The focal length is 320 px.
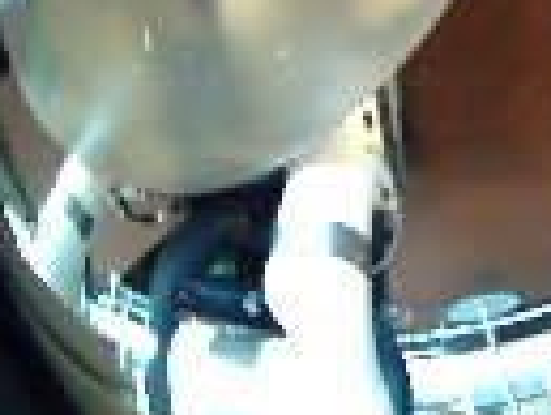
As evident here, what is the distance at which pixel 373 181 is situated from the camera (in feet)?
1.404

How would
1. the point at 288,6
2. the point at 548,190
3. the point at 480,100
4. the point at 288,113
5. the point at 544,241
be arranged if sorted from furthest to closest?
the point at 544,241, the point at 548,190, the point at 480,100, the point at 288,113, the point at 288,6

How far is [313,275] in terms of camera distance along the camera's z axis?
309mm

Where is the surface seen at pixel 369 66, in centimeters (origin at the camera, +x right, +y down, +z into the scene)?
(6.4, -10.6, 24.1)

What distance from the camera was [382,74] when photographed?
0.796ft

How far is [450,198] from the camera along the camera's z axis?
1.450m

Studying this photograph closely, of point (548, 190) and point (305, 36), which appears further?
point (548, 190)

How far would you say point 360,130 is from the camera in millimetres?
382

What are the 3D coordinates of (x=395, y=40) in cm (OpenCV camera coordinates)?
(7.7, -12.0, 21.7)

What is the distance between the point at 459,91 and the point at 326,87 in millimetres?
943

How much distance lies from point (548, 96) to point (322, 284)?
1146 millimetres

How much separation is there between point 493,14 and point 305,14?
34.20 inches

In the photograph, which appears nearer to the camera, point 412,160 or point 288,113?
point 288,113

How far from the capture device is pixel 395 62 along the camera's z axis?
23.0 cm

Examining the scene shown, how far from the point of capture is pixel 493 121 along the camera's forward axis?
40.71 inches

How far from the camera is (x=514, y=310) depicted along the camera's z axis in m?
2.628

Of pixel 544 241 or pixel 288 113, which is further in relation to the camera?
pixel 544 241

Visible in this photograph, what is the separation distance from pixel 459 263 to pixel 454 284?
13.28 inches

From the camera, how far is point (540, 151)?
1.084 meters

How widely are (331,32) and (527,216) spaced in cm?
174.9

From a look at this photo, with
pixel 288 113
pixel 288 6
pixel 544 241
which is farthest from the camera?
pixel 544 241

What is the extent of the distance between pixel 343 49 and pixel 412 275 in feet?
6.999

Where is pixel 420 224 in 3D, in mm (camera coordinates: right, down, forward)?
(696, 111, 1653)
